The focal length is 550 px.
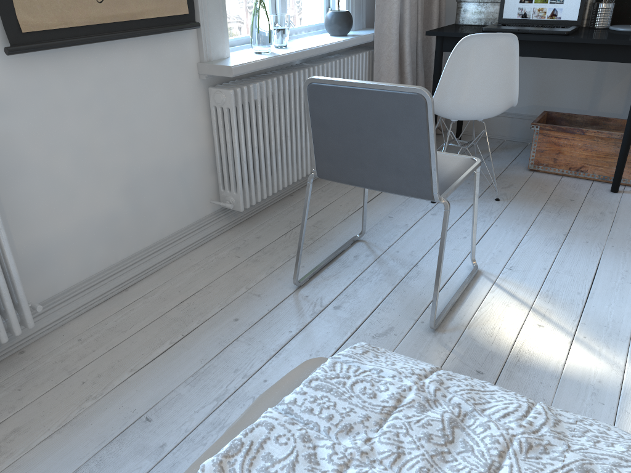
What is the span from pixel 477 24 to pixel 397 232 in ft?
5.19

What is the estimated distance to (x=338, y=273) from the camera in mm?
2181

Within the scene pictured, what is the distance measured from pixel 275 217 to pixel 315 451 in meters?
2.08

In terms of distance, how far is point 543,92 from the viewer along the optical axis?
355 cm

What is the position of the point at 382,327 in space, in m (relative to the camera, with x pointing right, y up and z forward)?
(0.23, -0.27, 1.86)

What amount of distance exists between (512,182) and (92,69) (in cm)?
222

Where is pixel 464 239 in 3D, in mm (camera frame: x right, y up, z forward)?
(662, 32, 2431)

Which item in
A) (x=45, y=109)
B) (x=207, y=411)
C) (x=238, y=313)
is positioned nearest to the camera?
(x=207, y=411)

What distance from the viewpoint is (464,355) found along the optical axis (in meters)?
1.72

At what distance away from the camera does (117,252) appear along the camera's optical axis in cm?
210

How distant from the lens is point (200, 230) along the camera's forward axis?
2.44m

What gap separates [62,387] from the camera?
162 centimetres

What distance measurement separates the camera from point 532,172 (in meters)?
3.19

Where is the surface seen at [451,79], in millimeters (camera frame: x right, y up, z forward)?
(627, 770, 2521)

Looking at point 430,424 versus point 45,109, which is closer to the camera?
point 430,424

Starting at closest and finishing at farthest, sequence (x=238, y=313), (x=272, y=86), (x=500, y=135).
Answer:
(x=238, y=313), (x=272, y=86), (x=500, y=135)

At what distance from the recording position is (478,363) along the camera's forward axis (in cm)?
168

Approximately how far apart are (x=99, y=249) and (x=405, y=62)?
2.11m

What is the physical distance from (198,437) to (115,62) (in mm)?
1295

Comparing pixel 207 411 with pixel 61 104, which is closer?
pixel 207 411

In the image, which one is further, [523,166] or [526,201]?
[523,166]

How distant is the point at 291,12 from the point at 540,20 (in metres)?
1.40

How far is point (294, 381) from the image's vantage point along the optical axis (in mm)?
846
